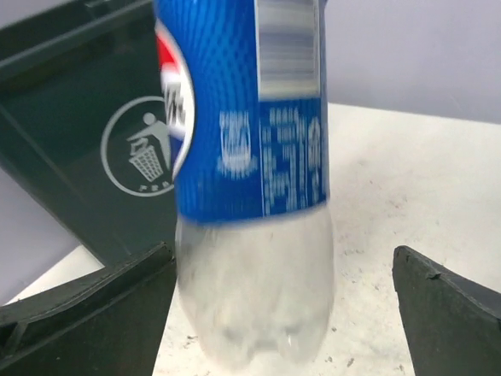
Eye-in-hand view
### which way would the bin at (49, 85) have to go, left or right, to be in the middle of the frame horizontally?
A: left
B: right
B

### which way does the bin at (49, 85) need to move to get to the blue-capped bottle at (240, 46)? left or right?
A: left
B: right
B

### in terms of distance from the camera, is the blue-capped bottle at (240, 46) farther or closer than the bin at (49, 85)?
A: closer
B: farther
A

